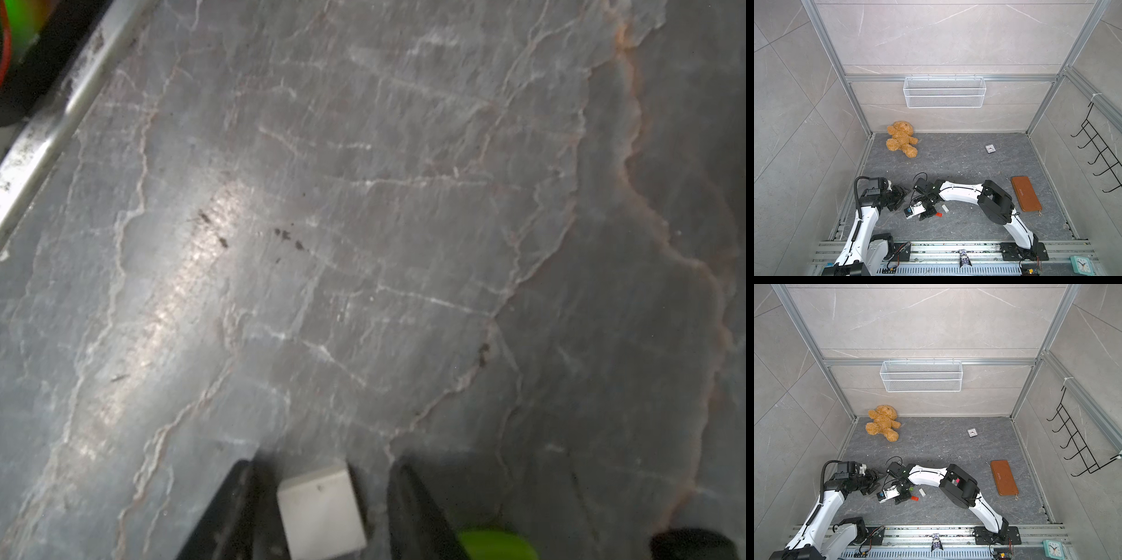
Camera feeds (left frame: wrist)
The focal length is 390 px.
Operator: The small white usb drive cover at (319, 512) — how wide is it in reality in inches?
Robot: 0.7in
